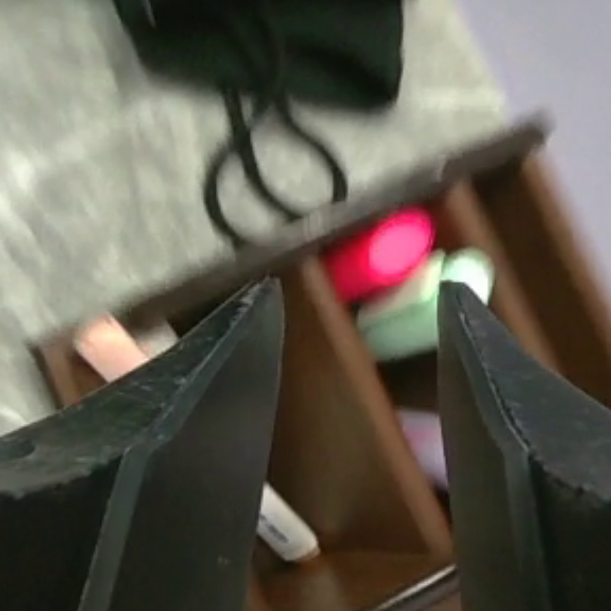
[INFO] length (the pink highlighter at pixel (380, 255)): 3.4 cm
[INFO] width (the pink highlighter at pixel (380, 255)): 1.7 cm
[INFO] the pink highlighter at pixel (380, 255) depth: 23.6 cm
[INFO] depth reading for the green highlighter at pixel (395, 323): 24.1 cm
